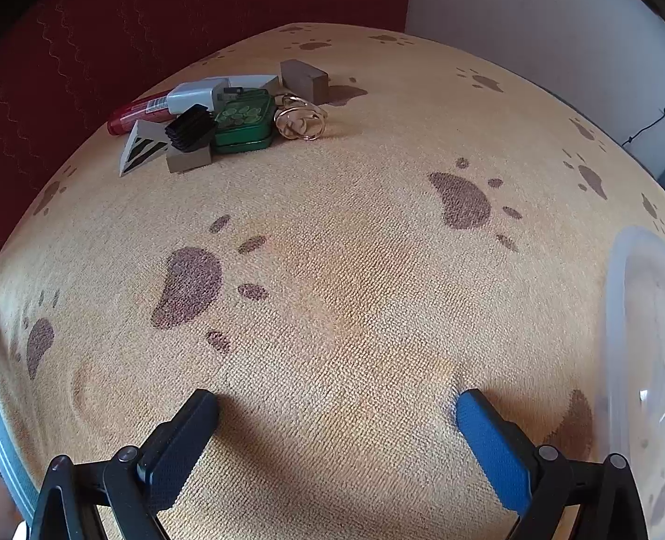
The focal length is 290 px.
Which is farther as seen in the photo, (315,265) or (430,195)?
(430,195)

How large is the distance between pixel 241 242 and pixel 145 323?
0.211 ft

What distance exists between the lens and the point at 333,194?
6.07 inches

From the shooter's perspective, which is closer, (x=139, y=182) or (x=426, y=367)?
(x=426, y=367)

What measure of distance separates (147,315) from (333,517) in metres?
0.125

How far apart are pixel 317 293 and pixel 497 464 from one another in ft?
0.321

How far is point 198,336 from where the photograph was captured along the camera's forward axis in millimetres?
117

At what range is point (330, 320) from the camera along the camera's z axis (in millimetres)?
120

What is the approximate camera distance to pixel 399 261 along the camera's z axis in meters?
0.133

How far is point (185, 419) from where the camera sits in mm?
78

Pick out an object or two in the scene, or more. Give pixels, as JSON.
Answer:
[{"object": "clear plastic bowl", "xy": [656, 354]}]

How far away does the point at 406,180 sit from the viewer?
0.160 meters

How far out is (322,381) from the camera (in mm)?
107

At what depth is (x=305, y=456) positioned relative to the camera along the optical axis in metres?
0.093

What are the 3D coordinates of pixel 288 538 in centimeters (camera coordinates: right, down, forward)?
(-1.8, 10.3, 7.5)

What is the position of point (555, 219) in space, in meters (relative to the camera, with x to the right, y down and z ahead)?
(0.149, -0.040, 0.151)

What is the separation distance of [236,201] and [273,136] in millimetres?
60

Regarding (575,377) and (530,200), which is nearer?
(575,377)
